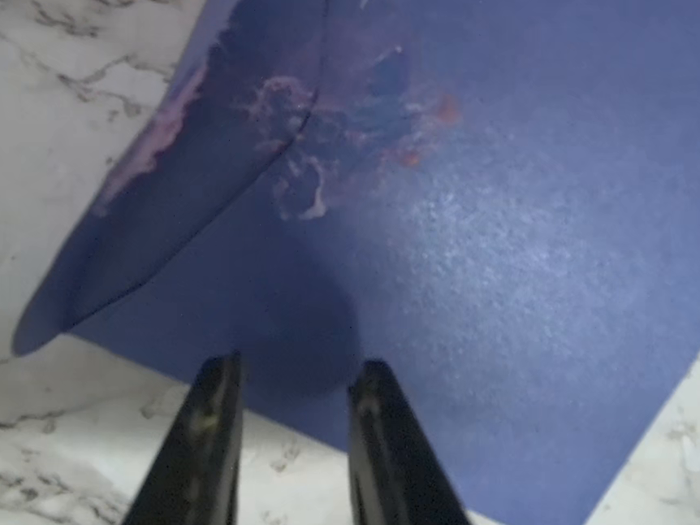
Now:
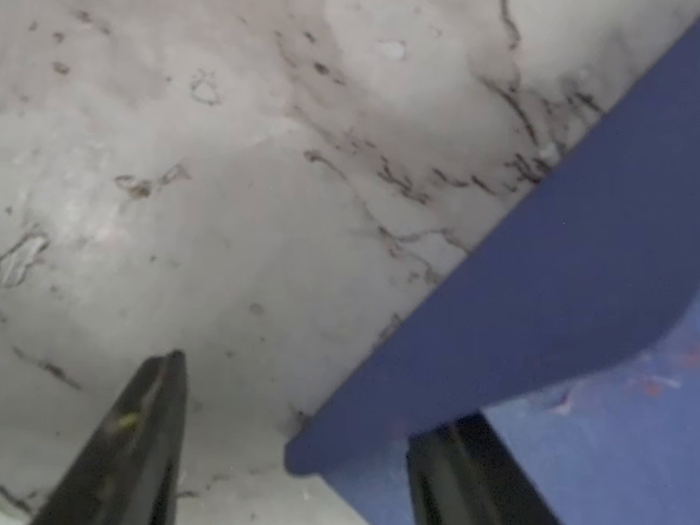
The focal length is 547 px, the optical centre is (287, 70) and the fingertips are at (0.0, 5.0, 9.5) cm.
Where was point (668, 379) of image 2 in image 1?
[428, 145]
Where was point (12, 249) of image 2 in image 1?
out of view
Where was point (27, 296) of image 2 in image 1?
out of view
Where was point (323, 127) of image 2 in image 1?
out of view
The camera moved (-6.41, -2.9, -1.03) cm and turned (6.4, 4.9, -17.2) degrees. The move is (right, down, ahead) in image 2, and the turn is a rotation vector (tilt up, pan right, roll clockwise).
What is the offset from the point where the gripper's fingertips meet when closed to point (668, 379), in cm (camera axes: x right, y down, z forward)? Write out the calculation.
In image 1: (428, 145)
Lens distortion: small
Corrected for the turn = (428, 145) rotated by (-6.4, -4.9, 17.2) degrees = (345, 238)
Disparity in x = 345 - 668 = -323 px
Pixels from centre = 345 - 287 = 58 px
Depth = (focal length * move right - pixels from centre * move ahead) / disparity = (547 * (-6.41) - 58 * (-1.03)) / (-323) = (-3506.27 - (-59.74)) / (-323) = -3446.53 / (-323) = 10.7 cm
Right of the camera ≈ 7.5 cm
Down from the camera ≈ 5.7 cm
Offset = (right, down, depth) - fingertips = (7.5, 5.7, 10.7) - (0.0, 5.0, 9.5) = (7.5, 0.7, 1.2) cm
Is that point where the fingertips would close? no
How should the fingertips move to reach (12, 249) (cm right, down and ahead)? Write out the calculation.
In image 1: out of view, so can't triangulate
Depth ≈ 9.7 cm
Right of the camera ≈ -4.9 cm
Down from the camera ≈ 3.0 cm
Offset = (right, down, depth) - fingertips = (-4.9, 3.0, 9.7) - (0.0, 5.0, 9.5) = (-4.9, -2.0, 0.2) cm
Is that point where the fingertips would close? maybe
